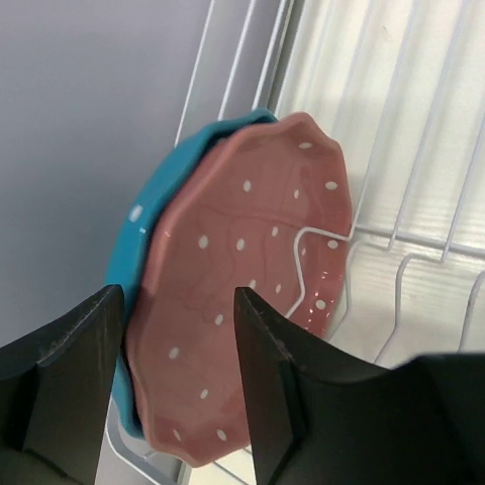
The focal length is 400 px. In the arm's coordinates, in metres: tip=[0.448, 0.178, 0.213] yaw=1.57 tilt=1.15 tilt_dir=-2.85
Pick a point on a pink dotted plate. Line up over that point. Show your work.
Pink dotted plate: at (202, 278)
Going straight down, the gripper lands at: (298, 306)
Error right in the picture ≈ -0.009 m
Error up in the picture ≈ 0.010 m
Picture right, in the arm's axes = (cos(yaw), sin(yaw)) = (cos(1.57), sin(1.57)) = (0.001, 1.000)
Picture up, in the arm's axes = (-sin(yaw), cos(yaw)) = (-1.000, 0.001)
Move = error right · picture right + error up · picture up = -0.009 · (0.001, 1.000) + 0.010 · (-1.000, 0.001) = (-0.010, -0.009) m
Goal = tip + move = (0.448, 0.178) + (-0.010, -0.009) = (0.438, 0.169) m
Distance to move = √((-0.010)² + (-0.009)²) = 0.013 m
Lined up before the move (within 0.02 m)? 0.013 < 0.02, so yes
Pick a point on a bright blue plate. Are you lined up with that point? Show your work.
Bright blue plate: at (139, 232)
Going straight down, the gripper lands at: (298, 306)
Error right in the picture ≈ -0.013 m
Error up in the picture ≈ 0.024 m
Picture right, in the arm's axes = (cos(yaw), sin(yaw)) = (cos(1.57), sin(1.57)) = (0.001, 1.000)
Picture up, in the arm's axes = (-sin(yaw), cos(yaw)) = (-1.000, 0.001)
Move = error right · picture right + error up · picture up = -0.013 · (0.001, 1.000) + 0.024 · (-1.000, 0.001) = (-0.024, -0.013) m
Goal = tip + move = (0.448, 0.178) + (-0.024, -0.013) = (0.424, 0.165) m
Distance to move = √((-0.024)² + (-0.013)²) = 0.027 m
Lined up (within 0.02 m)? 0.027 ≥ 0.02, so no
